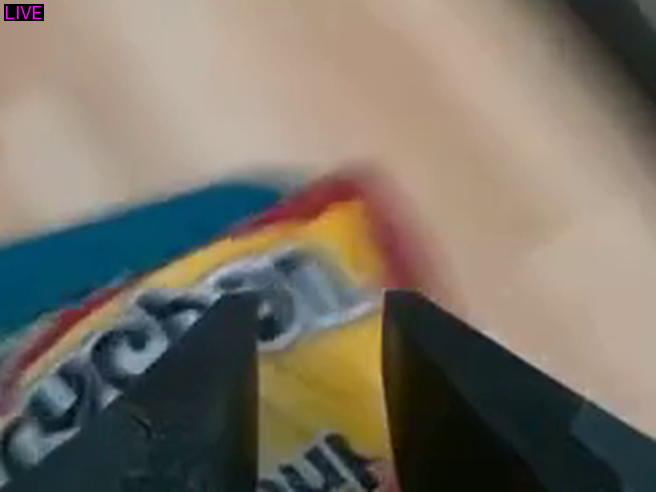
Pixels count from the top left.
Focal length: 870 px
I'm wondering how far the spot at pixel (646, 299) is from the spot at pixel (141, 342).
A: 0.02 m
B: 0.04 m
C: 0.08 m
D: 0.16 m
D
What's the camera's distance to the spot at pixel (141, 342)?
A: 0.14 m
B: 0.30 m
A
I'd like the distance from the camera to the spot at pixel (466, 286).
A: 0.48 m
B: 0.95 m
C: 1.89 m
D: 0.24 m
D
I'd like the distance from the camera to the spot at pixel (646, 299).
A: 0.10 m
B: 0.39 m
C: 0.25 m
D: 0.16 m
C
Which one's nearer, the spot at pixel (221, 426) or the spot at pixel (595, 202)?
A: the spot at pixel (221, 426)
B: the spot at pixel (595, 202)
A
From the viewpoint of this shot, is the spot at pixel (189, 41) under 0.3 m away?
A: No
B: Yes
B
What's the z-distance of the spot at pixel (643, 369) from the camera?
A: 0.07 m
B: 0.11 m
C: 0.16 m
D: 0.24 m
D
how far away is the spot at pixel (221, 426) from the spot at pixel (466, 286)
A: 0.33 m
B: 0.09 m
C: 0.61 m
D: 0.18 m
D
